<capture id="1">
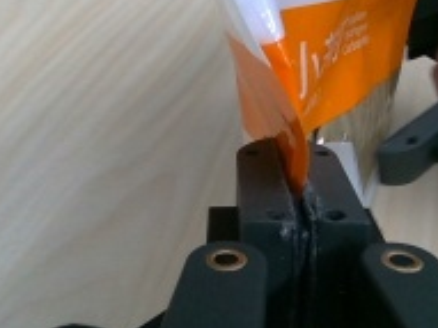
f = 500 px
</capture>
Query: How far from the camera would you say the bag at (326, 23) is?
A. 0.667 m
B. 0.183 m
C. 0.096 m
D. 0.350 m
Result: C. 0.096 m
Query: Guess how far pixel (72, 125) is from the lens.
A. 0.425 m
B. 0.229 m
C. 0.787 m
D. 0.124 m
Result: B. 0.229 m
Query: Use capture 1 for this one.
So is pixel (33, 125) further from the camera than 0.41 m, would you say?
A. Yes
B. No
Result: B. No
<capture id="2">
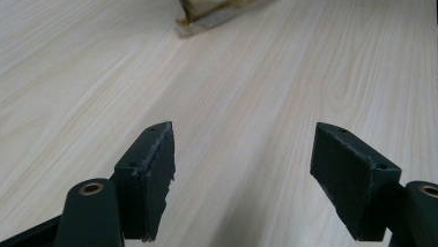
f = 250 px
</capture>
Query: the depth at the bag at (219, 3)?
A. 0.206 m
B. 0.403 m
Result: A. 0.206 m
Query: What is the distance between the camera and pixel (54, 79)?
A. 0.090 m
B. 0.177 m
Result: B. 0.177 m
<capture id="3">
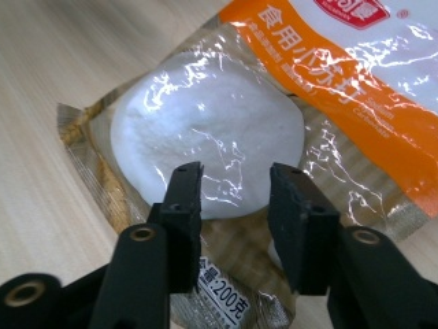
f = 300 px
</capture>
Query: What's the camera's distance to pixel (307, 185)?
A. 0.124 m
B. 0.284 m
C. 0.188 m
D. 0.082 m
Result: D. 0.082 m
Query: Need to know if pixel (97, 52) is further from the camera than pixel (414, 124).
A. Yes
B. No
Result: A. Yes
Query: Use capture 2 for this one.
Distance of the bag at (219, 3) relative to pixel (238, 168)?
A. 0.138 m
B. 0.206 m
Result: A. 0.138 m
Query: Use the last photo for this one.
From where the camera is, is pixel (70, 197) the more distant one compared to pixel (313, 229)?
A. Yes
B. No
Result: A. Yes
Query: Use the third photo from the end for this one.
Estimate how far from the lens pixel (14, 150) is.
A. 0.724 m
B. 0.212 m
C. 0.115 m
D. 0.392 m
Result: B. 0.212 m
